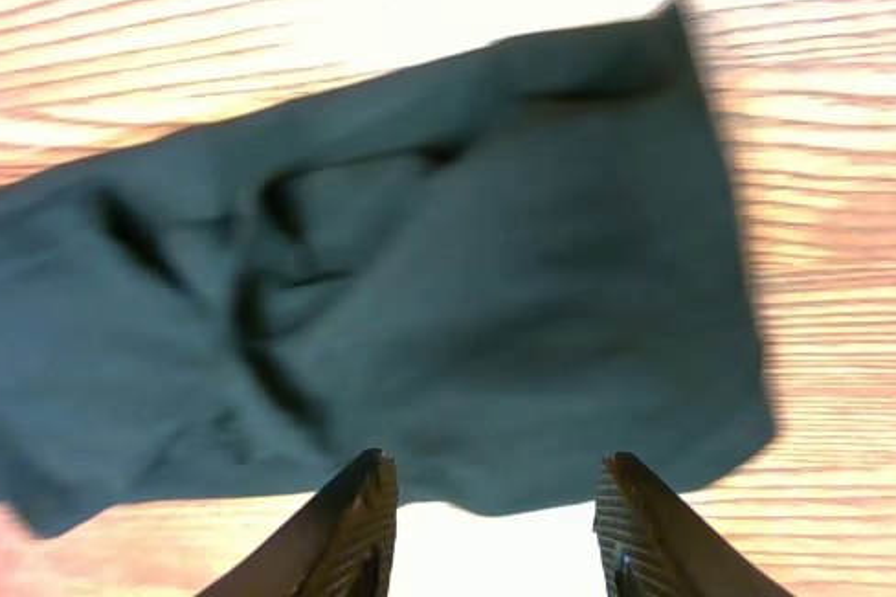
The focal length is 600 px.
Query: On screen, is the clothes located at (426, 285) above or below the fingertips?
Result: above
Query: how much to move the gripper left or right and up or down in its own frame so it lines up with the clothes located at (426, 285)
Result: left: 2.8 cm, down: 3.6 cm
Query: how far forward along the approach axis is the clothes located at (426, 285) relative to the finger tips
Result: 14.2 cm
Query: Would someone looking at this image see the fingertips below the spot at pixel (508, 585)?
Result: no
